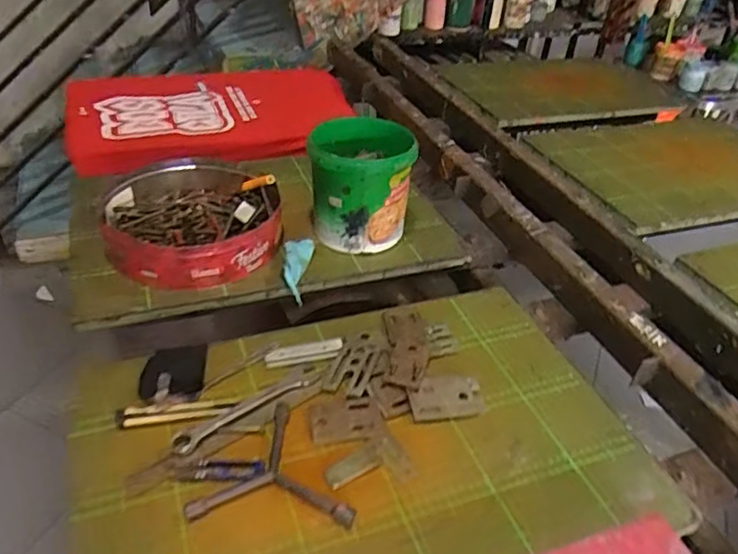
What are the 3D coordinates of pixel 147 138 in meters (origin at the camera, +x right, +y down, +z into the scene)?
(-0.440, -0.275, 1.185)

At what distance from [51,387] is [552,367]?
65.96 inches

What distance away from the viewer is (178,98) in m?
1.35

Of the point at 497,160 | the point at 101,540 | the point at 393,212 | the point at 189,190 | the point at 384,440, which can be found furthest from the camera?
the point at 497,160

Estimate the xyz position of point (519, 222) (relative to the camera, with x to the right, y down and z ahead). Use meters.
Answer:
(0.245, -0.089, 0.974)

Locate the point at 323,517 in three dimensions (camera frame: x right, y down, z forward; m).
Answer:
(-0.044, 0.234, 0.582)

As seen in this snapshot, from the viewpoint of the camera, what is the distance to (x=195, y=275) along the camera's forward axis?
32.40 inches

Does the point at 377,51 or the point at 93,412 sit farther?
the point at 377,51

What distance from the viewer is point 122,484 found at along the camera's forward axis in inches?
23.56

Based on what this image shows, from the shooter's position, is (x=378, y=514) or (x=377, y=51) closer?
(x=378, y=514)

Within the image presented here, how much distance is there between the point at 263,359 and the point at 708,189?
3.209ft

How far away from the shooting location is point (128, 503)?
1.910 ft

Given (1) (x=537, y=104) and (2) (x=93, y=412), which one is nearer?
(2) (x=93, y=412)

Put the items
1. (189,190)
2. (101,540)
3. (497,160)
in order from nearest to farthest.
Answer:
(101,540), (189,190), (497,160)

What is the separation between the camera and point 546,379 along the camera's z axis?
2.479 ft

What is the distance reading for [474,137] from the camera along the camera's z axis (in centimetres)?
131.3

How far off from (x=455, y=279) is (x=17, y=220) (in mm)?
2012

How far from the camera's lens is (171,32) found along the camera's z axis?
2.11 metres

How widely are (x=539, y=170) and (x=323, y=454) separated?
0.71 metres

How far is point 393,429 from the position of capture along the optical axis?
0.67 metres

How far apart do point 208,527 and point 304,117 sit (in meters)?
0.95

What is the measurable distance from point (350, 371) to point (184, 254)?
27.6 centimetres

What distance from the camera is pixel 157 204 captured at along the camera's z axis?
3.209 ft
